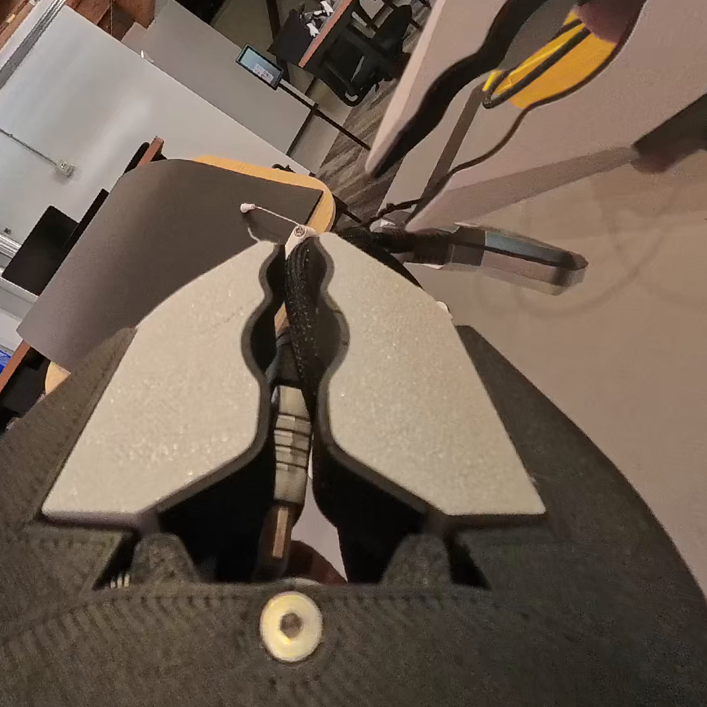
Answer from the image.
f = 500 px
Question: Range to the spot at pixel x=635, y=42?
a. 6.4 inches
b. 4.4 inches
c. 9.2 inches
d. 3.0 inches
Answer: b.

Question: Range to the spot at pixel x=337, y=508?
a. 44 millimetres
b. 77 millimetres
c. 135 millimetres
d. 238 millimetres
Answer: b.

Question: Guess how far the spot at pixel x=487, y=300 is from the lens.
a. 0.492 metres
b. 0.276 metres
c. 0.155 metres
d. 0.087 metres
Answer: a.

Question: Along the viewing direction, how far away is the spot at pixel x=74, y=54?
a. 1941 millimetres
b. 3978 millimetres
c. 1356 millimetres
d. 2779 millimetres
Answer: b.

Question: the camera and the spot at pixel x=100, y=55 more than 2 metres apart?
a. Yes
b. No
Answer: a.

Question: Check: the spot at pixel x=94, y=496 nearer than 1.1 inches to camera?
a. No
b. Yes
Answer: a.

